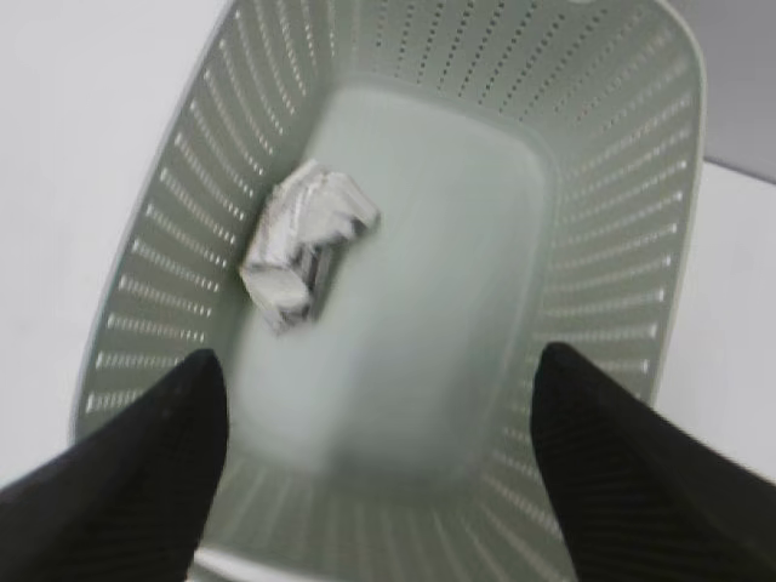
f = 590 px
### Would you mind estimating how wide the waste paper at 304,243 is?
37 millimeters.

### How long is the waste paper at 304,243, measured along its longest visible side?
66 millimeters.

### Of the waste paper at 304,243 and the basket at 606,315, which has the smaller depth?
The basket.

